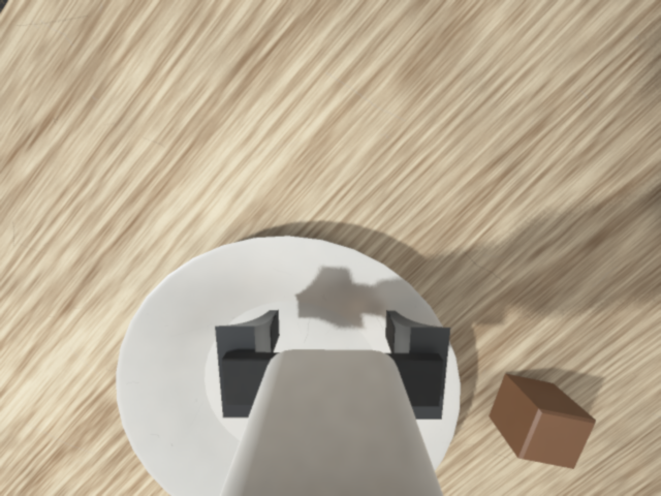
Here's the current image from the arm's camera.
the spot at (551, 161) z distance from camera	16.5cm
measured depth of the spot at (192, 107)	16.0cm
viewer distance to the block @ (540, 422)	15.9cm
